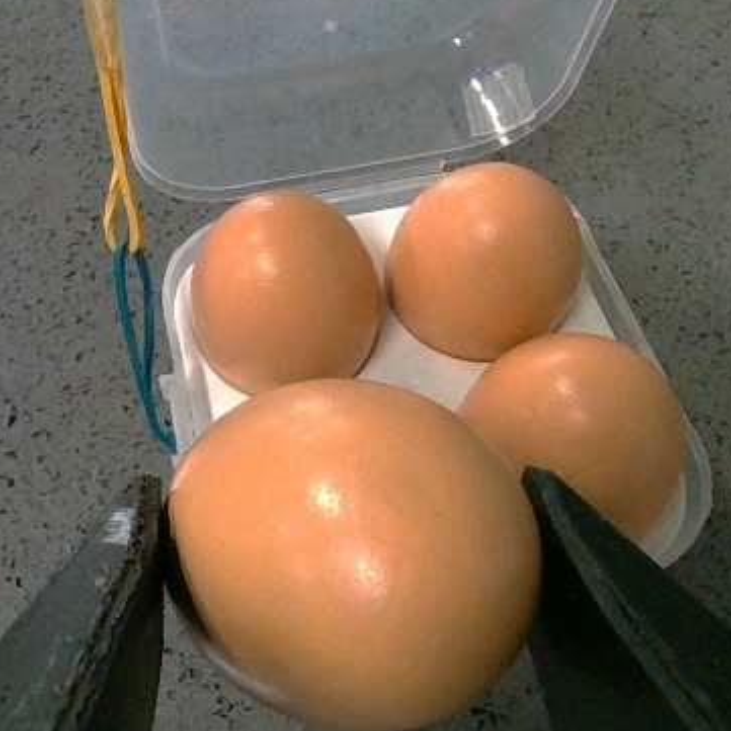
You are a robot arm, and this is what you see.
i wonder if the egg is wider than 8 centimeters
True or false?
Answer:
false
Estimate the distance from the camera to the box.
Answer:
15.0 centimeters
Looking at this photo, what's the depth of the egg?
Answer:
8.1 centimeters
